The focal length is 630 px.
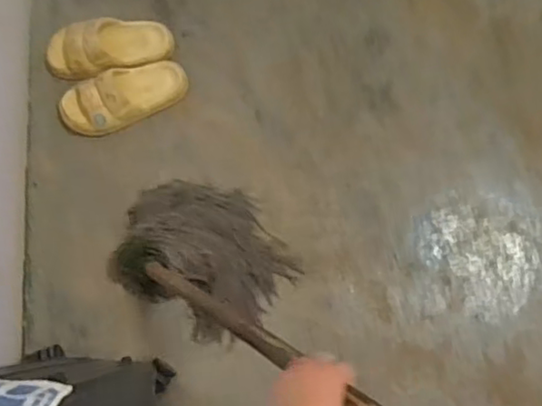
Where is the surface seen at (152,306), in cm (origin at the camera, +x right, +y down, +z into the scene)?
(-24.0, 21.5, 127.5)

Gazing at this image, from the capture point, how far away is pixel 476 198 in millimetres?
1325

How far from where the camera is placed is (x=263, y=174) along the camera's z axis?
1.340 m

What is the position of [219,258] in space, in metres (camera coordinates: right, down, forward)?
(-0.105, 0.117, 1.275)

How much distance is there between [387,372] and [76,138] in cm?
81.2

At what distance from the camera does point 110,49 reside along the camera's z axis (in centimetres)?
132.9

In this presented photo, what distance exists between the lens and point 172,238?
1.244 m

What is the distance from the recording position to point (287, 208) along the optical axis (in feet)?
4.358

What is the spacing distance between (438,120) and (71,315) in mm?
875

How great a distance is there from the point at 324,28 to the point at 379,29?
0.117m

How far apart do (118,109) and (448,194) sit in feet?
2.349

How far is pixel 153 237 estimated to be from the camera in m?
1.230

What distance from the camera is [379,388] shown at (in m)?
1.272

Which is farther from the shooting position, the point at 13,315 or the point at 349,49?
the point at 349,49

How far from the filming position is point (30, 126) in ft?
4.387

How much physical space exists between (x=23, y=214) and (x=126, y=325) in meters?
0.312

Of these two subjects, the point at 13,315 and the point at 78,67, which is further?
the point at 78,67

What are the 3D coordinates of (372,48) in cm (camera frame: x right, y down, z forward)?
(21.8, -32.6, 137.7)

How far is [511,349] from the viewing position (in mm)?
1260

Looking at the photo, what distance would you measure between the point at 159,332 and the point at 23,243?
1.100ft
